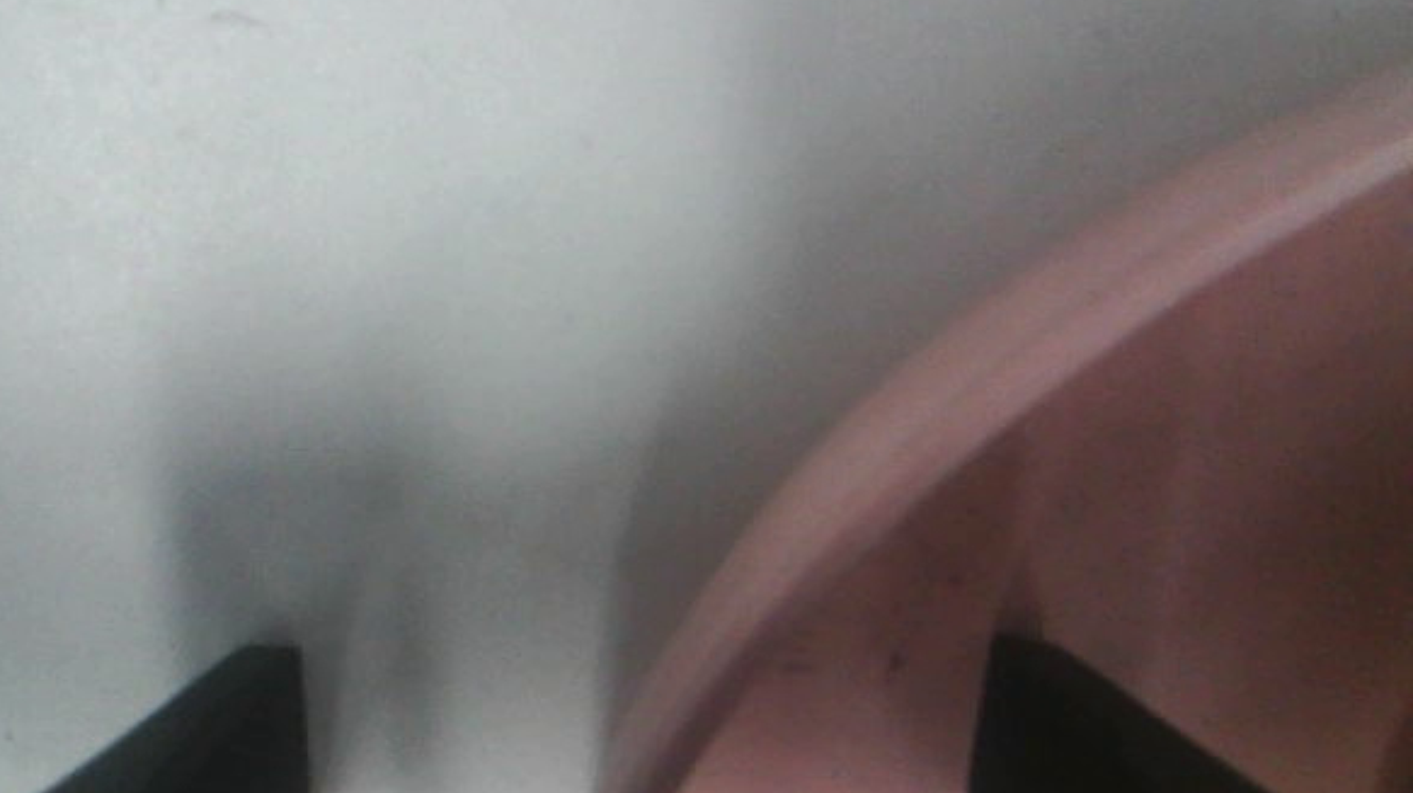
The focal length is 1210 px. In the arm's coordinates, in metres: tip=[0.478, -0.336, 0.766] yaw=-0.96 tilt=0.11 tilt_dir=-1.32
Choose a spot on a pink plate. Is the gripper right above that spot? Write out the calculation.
Pink plate: pixel (832, 512)
Going straight down, the gripper lands at: (638, 722)
Error right in the picture ≈ 0.018 m
Error up in the picture ≈ 0.023 m
Picture right, in the arm's axes = (cos(yaw), sin(yaw)) = (cos(-0.96), sin(-0.96)) = (0.574, -0.819)
Picture up, in the arm's axes = (-sin(yaw), cos(yaw)) = (0.819, 0.574)
Move = error right * picture right + error up * picture up = 0.018 * (0.574, -0.819) + 0.023 * (0.819, 0.574) = (0.029, -0.002) m
New position = tip + move = (0.478, -0.336) + (0.029, -0.002) = (0.507, -0.338) m
Length of the move = sqrt(0.029^2 + (-0.002)^2) = 0.029 m
Lined up (within 0.02 m)? 0.029 >= 0.02, so no
